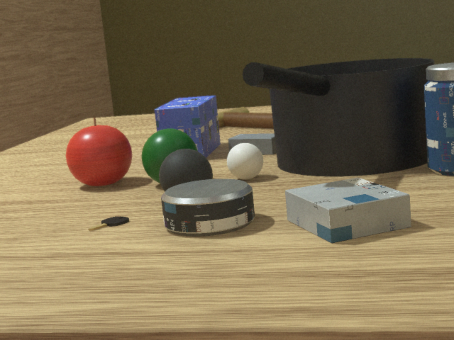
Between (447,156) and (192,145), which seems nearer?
(447,156)

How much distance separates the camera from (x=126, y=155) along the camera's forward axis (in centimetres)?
92.6

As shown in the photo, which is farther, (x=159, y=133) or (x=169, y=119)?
(x=169, y=119)

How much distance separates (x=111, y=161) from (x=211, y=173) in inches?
6.29

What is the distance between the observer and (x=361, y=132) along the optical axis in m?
0.854

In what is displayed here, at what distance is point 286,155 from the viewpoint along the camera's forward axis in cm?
91.6

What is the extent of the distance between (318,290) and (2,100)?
3305mm

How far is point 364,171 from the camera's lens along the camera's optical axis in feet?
2.833

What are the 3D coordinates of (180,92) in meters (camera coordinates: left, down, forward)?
(0.253, -0.423, 4.192)

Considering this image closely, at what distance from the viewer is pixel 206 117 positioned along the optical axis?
1.081 meters

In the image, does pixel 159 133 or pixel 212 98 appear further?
pixel 212 98

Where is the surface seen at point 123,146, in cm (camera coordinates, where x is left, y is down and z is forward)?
(12.4, -2.9, 92.3)

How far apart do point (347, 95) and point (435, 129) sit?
0.101m

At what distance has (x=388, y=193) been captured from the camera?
25.76 inches

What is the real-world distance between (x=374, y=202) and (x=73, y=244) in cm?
27.1

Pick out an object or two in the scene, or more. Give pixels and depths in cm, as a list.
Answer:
- ball (245, 161): 87.8 cm
- key (111, 222): 75.0 cm

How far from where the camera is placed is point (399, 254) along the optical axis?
0.584 metres

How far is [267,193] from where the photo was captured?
82.1 cm
